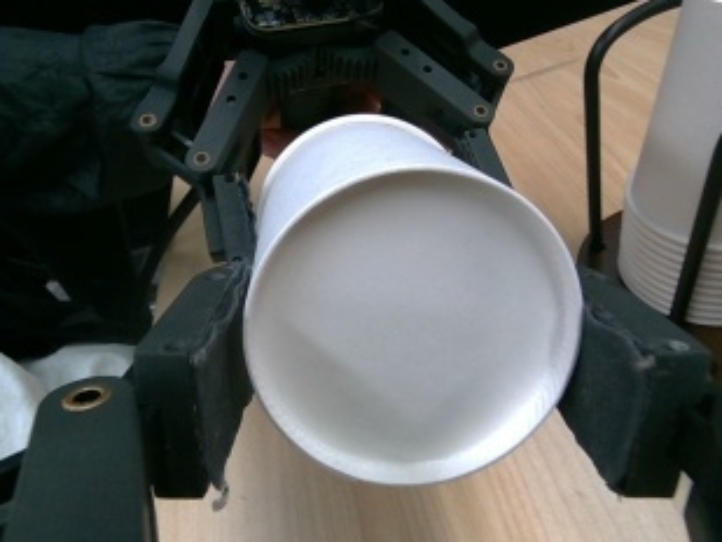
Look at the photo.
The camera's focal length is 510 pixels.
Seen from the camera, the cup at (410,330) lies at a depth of 3.2 in.
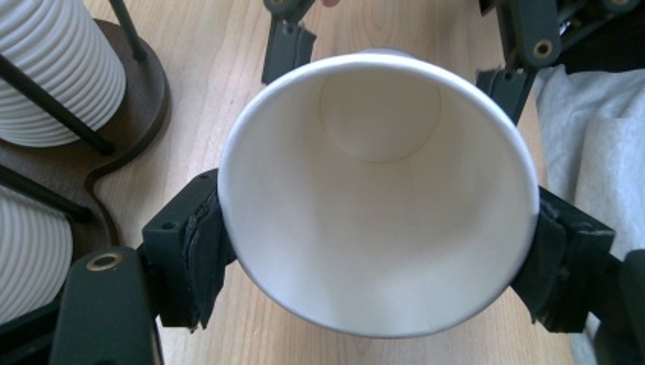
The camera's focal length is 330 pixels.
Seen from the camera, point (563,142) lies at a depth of 10.1 in.
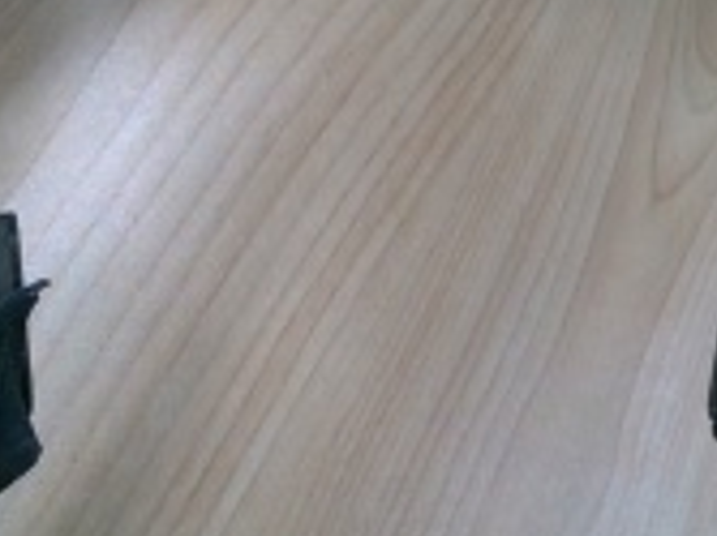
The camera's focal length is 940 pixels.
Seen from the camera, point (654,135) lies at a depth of 9.2 in.
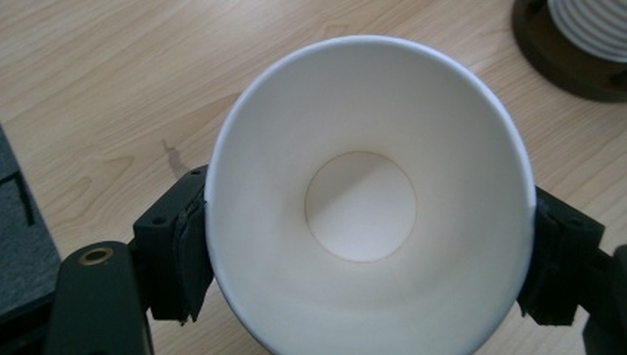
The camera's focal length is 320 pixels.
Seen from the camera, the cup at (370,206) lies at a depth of 5.3 in.
